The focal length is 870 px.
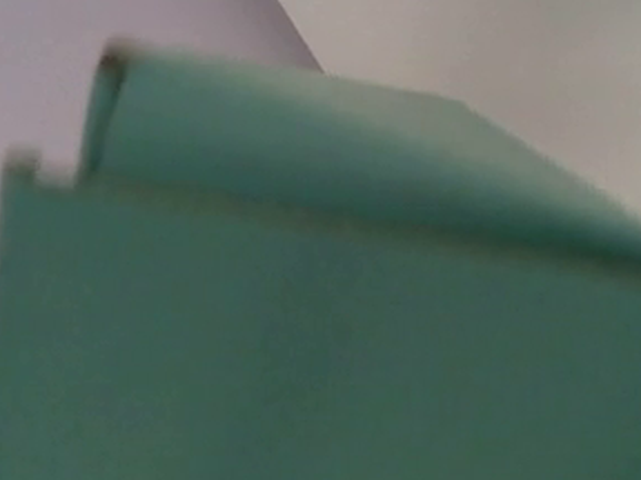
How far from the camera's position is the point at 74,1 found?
2.396 feet

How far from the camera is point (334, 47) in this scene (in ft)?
2.15

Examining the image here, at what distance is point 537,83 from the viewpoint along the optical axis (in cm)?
38.5

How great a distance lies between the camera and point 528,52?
0.38 metres

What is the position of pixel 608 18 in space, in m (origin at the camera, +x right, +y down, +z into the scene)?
(0.103, -0.079, 0.303)

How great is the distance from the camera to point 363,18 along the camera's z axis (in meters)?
0.55

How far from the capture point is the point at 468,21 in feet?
1.35

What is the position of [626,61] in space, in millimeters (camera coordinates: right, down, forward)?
(111, -65, 310)

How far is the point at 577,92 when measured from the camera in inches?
14.13

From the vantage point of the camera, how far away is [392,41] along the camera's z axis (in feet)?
1.73

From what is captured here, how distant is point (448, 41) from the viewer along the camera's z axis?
1.475 ft
